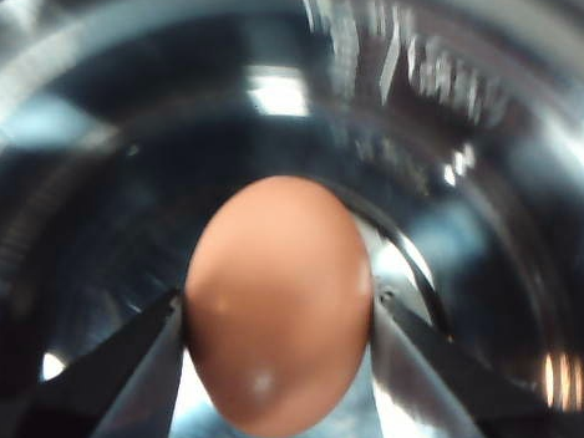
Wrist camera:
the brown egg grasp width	3.9 centimeters.
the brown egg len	5.5 centimeters.
